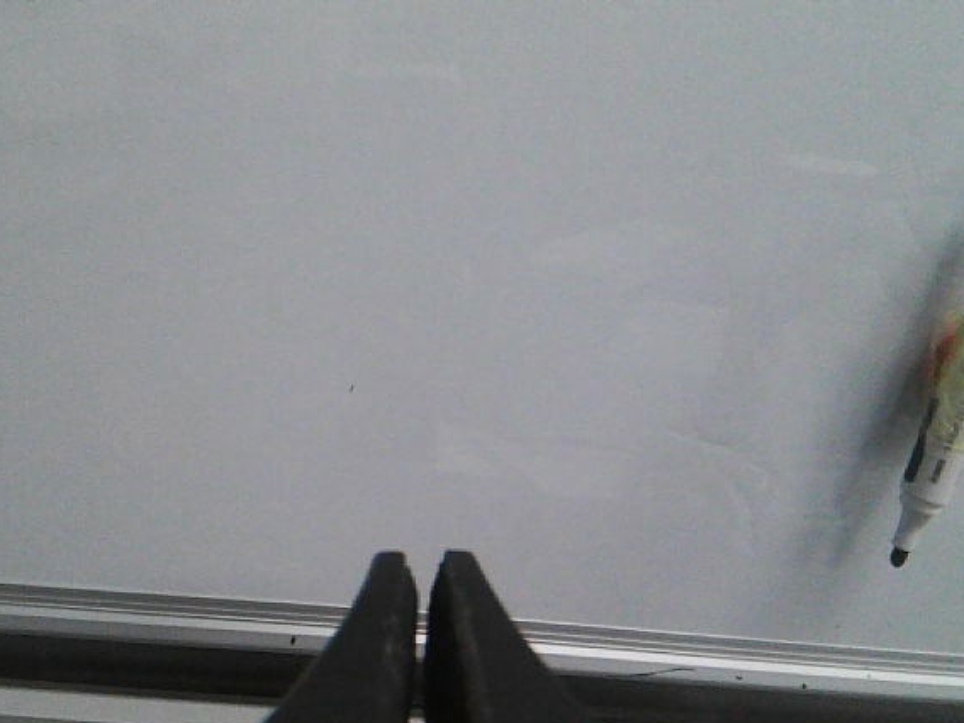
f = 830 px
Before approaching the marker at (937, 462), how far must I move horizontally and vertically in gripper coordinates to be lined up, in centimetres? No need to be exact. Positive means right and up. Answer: [16, -5]
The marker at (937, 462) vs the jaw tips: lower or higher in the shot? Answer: higher
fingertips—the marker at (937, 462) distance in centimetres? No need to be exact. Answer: 22
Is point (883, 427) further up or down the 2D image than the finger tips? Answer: up
